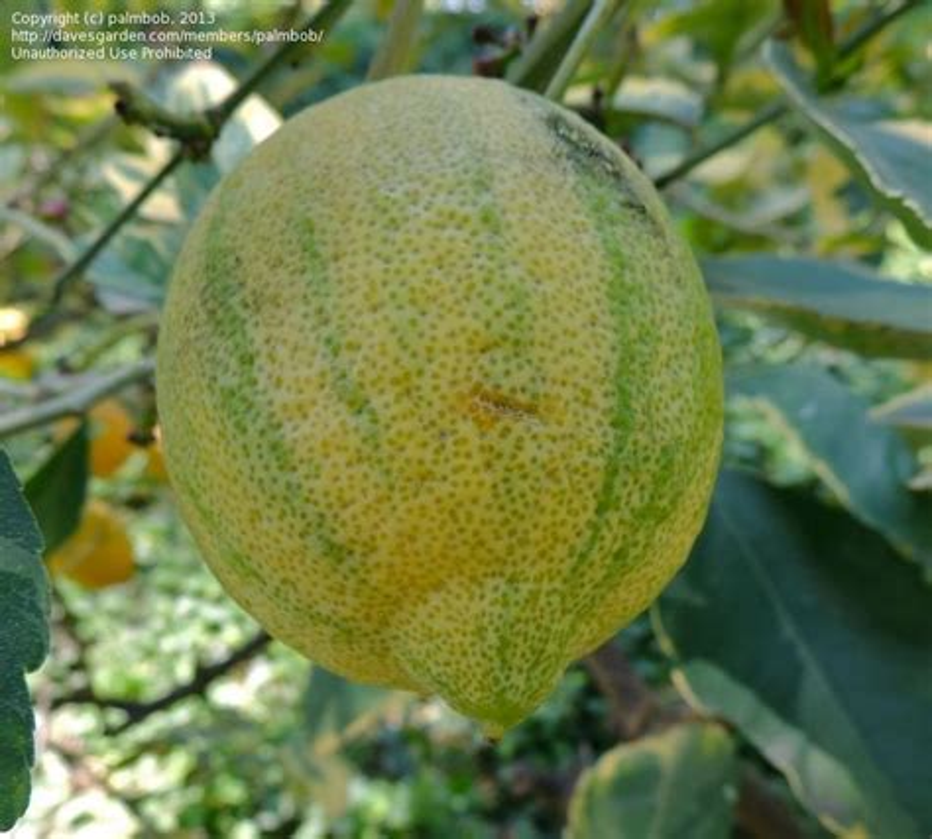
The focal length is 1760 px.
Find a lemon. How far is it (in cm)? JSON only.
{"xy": [441, 390], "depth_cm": 21.6}
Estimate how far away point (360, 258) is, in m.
0.221
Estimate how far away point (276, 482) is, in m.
0.221
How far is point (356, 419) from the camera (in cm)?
21.7
